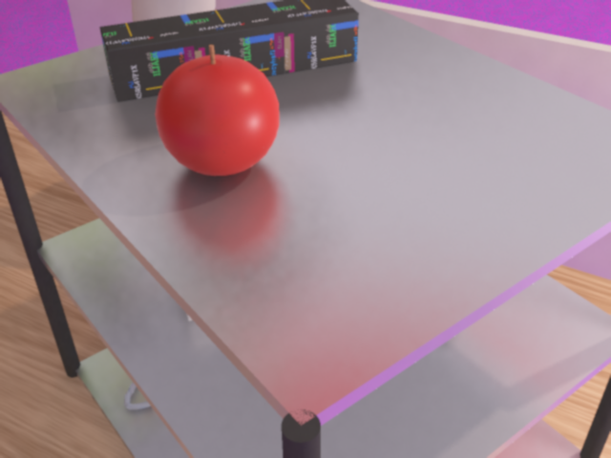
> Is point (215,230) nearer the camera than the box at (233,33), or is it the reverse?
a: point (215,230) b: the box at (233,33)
a: point (215,230)
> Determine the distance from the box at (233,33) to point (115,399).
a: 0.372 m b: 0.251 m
a: 0.372 m
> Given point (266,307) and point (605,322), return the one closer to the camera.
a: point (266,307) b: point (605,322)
a: point (266,307)
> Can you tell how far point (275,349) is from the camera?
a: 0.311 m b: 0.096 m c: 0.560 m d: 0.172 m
a: 0.311 m
